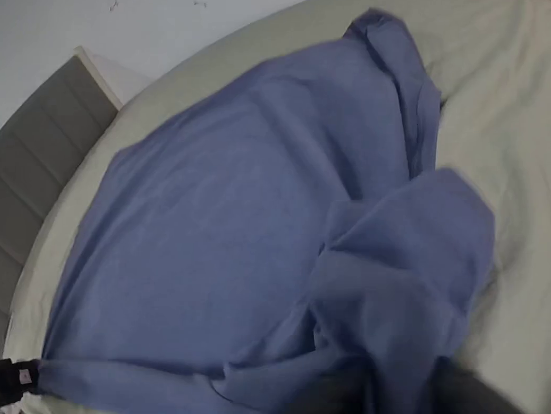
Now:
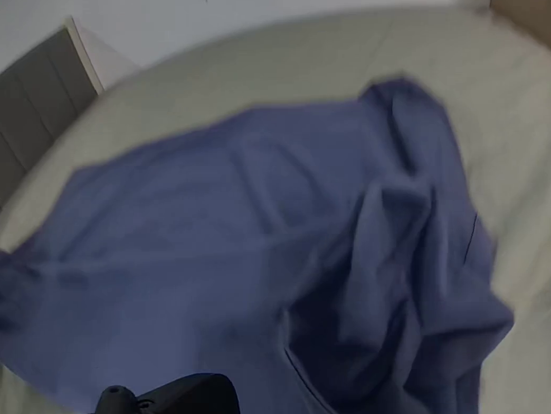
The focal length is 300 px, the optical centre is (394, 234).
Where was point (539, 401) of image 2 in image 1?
[491, 180]
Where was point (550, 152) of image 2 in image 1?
[500, 44]
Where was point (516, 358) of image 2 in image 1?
[467, 155]
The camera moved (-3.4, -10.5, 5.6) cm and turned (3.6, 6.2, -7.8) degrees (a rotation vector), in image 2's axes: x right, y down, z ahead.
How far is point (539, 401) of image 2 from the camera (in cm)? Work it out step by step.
Match in image 1: (491, 180)
Lens distortion: too large to triangulate
Depth by eye ≈ 13.5 cm
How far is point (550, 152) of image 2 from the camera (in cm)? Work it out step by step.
Match in image 1: (500, 44)
Lens distortion: too large to triangulate
Depth by eye ≈ 26.1 cm
